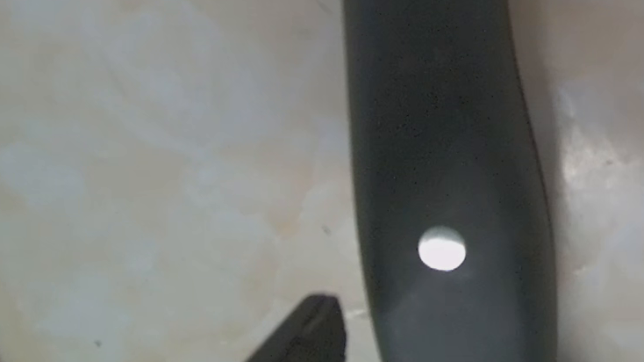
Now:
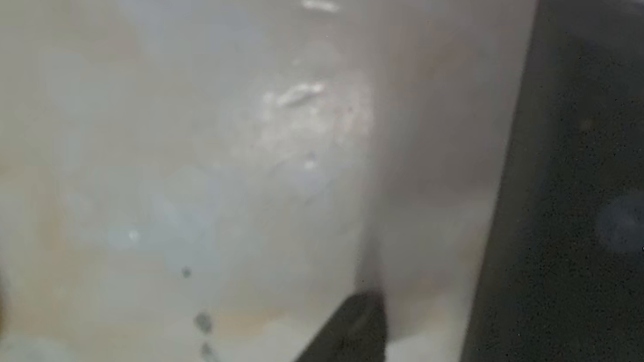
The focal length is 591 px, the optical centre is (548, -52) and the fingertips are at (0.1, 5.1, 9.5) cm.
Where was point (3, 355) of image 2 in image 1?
out of view
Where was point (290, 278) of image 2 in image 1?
[157, 337]
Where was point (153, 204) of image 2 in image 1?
[65, 297]
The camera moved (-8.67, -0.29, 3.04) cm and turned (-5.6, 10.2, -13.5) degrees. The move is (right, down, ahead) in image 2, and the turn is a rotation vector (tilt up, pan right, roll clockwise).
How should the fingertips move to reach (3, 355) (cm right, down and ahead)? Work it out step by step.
Same point in image 1: out of view, so can't triangulate
Estimated depth ≈ 9.6 cm
Right of the camera ≈ -8.9 cm
Down from the camera ≈ 6.2 cm
From the fingertips = (right, down, depth) - fingertips = (-8.9, 6.2, 9.6) - (0.1, 5.1, 9.5) = (-9.0, 1.1, 0.1) cm
Would closing now pinch that exact spot? no
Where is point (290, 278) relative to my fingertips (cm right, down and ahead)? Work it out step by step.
Same point in image 1: (157, 337)
Lens distortion: small
Without the rotation = (157, 337) rotated by (5.6, -10.2, 13.5) degrees = (-75, 191)
Shift in x = -75 - 290 = -365 px
Pixels from centre = -75 - 548 = -623 px
Depth = (focal length · move right - pixels from centre · move ahead) / shift = (591 · (-8.67) - (-623) · 3.04) / (-365) = (-5123.97 - (-1893.92)) / (-365) = -3230.05 / (-365) = 8.8 cm
Right of the camera ≈ -3.9 cm
Down from the camera ≈ 4.6 cm
From the fingertips = (right, down, depth) - fingertips = (-3.9, 4.6, 8.8) - (0.1, 5.1, 9.5) = (-4.0, -0.5, -0.7) cm
Would closing now pinch that exact spot? maybe
